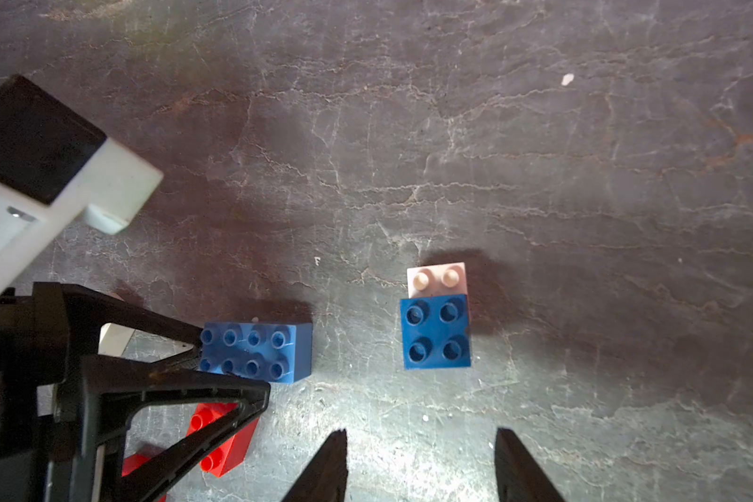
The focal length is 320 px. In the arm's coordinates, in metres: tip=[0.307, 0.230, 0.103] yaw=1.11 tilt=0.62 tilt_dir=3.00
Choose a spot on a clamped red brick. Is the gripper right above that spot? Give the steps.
Clamped red brick: at (226, 458)
Spot straight below the gripper: (453, 385)
Error right in the picture ≈ -0.134 m
Error up in the picture ≈ -0.042 m
Picture right, in the arm's axes = (cos(yaw), sin(yaw)) = (cos(1.11), sin(1.11)) = (0.445, 0.896)
Picture up, in the arm's axes = (-sin(yaw), cos(yaw)) = (-0.896, 0.445)
Move = error right · picture right + error up · picture up = -0.134 · (0.445, 0.896) + (-0.042) · (-0.896, 0.445) = (-0.022, -0.139) m
Target = tip + move = (0.307, 0.230) + (-0.022, -0.139) = (0.285, 0.091) m
Length of the move = √((-0.022)² + (-0.139)²) = 0.141 m
Lined up (within 0.02 m)? 0.141 ≥ 0.02, so no
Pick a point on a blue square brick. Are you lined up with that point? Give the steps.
Blue square brick: at (436, 317)
Spot straight below the gripper: (453, 385)
Error right in the picture ≈ -0.003 m
Error up in the picture ≈ 0.038 m
Picture right, in the arm's axes = (cos(yaw), sin(yaw)) = (cos(1.11), sin(1.11)) = (0.445, 0.896)
Picture up, in the arm's axes = (-sin(yaw), cos(yaw)) = (-0.896, 0.445)
Move = error right · picture right + error up · picture up = -0.003 · (0.445, 0.896) + 0.038 · (-0.896, 0.445) = (-0.035, 0.014) m
Target = tip + move = (0.307, 0.230) + (-0.035, 0.014) = (0.272, 0.244) m
Length of the move = √((-0.035)² + 0.014²) = 0.038 m
Lined up (within 0.02 m)? 0.038 ≥ 0.02, so no
